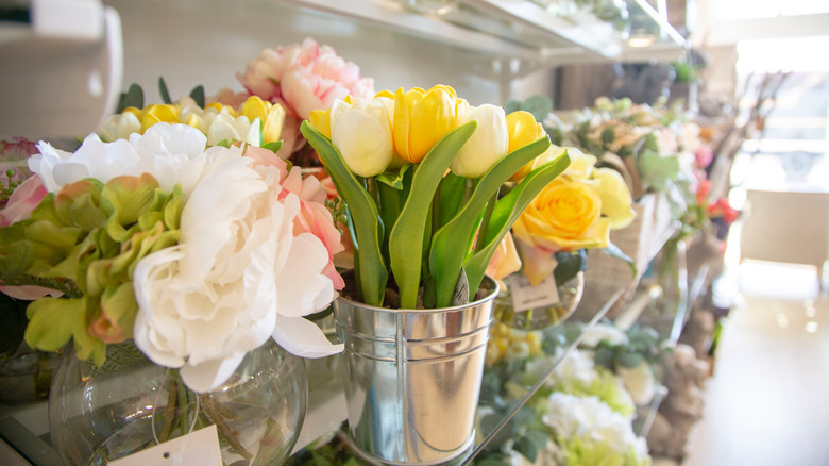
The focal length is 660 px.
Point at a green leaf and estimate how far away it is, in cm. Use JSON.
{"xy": [421, 214], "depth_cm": 39.5}
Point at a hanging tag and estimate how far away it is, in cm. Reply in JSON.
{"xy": [531, 293], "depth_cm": 69.2}
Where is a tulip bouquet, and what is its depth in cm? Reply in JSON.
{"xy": [428, 187], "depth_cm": 38.2}
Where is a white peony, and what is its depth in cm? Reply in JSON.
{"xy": [213, 253], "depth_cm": 31.0}
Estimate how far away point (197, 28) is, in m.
0.708
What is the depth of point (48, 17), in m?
0.241
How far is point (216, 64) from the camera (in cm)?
74.3
